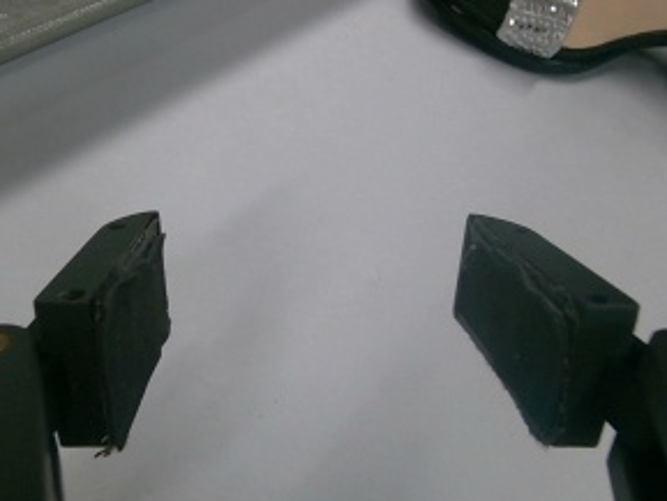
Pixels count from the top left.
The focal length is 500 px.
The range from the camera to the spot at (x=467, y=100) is 24.6cm.
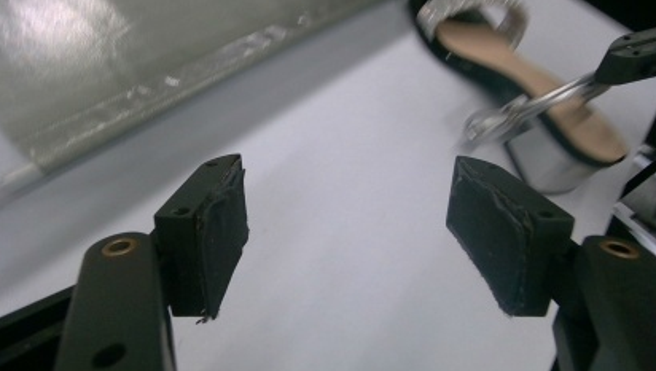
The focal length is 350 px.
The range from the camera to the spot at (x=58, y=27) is 23.4cm.
